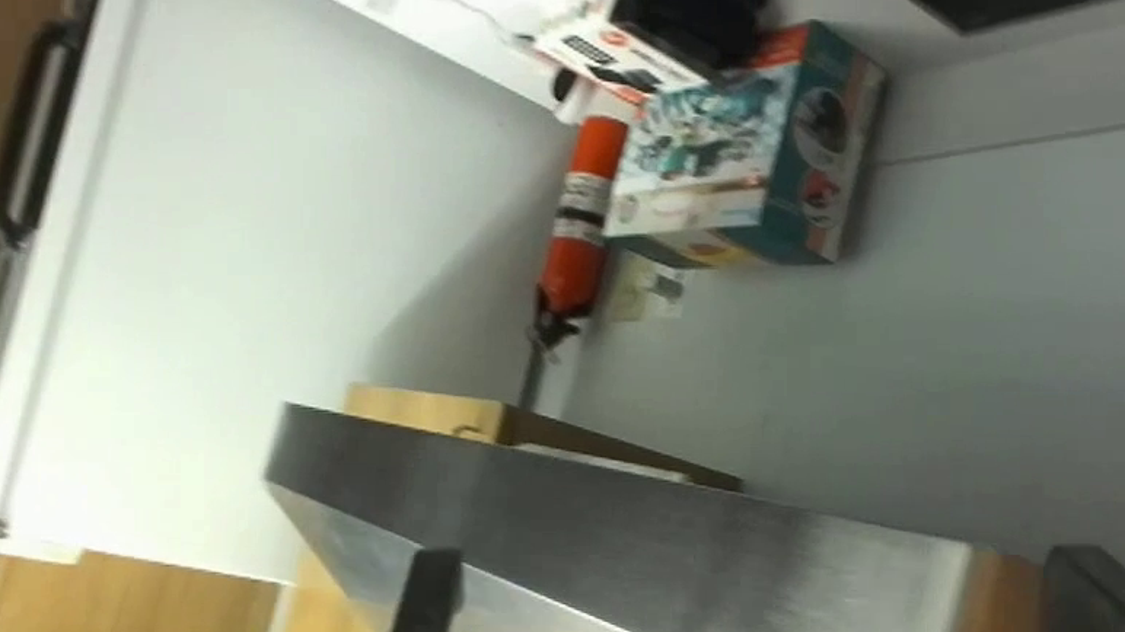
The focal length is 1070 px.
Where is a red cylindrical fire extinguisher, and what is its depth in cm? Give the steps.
Position in the image: (579, 251)
Edge pixels: (554, 345), (610, 117)
Span in pixels = √((610 - 554)² + (345 - 117)²) = 235 px
Real span ≈ 36.2 cm
Depth = focal length · real span / span in pixels = 1070 · 36.2 / 235 = 164.8 cm
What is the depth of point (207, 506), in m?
1.578
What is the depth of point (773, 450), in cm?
132.5
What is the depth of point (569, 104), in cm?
149.9
